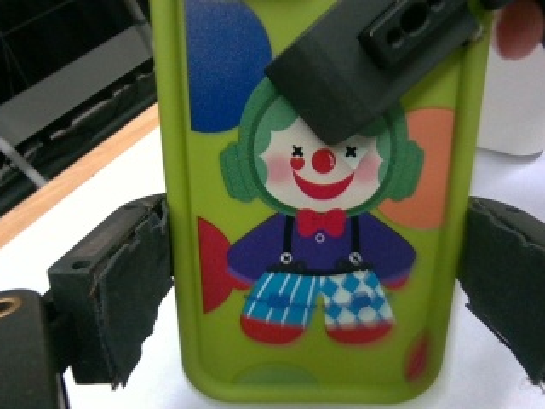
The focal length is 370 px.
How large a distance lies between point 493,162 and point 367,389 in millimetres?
220

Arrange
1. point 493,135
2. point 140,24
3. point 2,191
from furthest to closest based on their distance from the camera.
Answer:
point 2,191 > point 140,24 > point 493,135

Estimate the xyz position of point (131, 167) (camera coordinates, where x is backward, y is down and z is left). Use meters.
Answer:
(-0.388, -0.038, 0.146)

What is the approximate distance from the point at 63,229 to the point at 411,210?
350 mm

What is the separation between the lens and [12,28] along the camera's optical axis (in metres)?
1.494

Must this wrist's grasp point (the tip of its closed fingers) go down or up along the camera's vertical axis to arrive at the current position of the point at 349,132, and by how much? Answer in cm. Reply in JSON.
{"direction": "up", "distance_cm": 2.3}

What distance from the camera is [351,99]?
2.98 inches

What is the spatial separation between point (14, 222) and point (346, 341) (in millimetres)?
445

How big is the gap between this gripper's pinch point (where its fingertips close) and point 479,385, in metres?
0.128

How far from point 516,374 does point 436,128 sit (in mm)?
153

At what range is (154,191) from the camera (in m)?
0.349

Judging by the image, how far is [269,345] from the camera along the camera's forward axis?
0.317 ft

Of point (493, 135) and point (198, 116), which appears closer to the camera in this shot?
point (198, 116)

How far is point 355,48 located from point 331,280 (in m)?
0.052

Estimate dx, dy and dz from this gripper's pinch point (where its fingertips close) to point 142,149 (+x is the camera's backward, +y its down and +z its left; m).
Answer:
(-0.297, -0.069, 0.155)

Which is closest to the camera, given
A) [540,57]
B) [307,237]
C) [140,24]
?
[307,237]

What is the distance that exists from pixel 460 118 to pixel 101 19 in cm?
198.4

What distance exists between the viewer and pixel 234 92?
79mm

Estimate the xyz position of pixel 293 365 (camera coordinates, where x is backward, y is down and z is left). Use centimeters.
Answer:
(-9.8, 4.3, -0.6)

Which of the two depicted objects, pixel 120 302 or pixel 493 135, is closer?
pixel 120 302

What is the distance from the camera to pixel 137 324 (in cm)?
7.3

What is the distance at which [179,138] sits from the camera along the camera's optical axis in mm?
82

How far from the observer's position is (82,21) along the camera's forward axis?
1641mm

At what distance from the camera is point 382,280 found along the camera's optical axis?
0.089 metres

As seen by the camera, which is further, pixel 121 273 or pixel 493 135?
pixel 493 135

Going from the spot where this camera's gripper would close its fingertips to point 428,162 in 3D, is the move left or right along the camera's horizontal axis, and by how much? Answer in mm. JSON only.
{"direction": "right", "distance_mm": 22}

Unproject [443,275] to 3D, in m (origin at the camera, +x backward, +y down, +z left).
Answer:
(-0.087, 0.017, -0.041)
